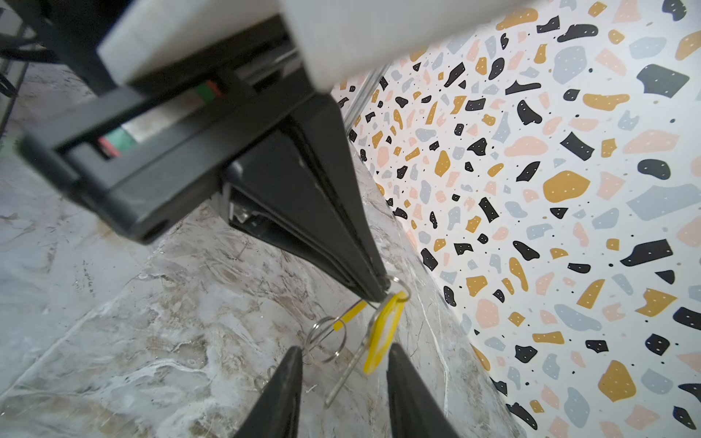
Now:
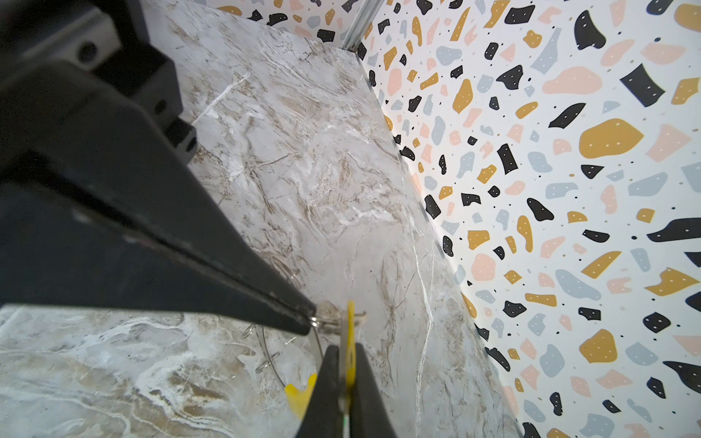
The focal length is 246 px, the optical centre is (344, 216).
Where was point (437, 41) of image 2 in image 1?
[415, 125]
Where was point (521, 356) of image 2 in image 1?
[545, 407]
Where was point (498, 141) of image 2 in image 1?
[477, 195]
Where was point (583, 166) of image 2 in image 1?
[551, 209]
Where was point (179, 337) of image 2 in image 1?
[202, 381]
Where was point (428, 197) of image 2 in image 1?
[424, 251]
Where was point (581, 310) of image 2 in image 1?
[588, 343]
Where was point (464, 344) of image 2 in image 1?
[484, 397]
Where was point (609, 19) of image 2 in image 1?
[540, 105]
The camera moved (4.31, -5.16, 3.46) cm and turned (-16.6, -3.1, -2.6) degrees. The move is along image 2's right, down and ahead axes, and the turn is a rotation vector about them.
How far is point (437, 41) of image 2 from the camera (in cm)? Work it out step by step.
Match in image 1: (415, 125)
Lens distortion: small, but non-square pixels can throw off triangulation
Estimated depth ≈ 56.8 cm
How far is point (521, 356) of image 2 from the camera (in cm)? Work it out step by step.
Match in image 1: (545, 407)
Lens distortion: small, but non-square pixels can throw off triangulation
Estimated depth ≈ 51.4 cm
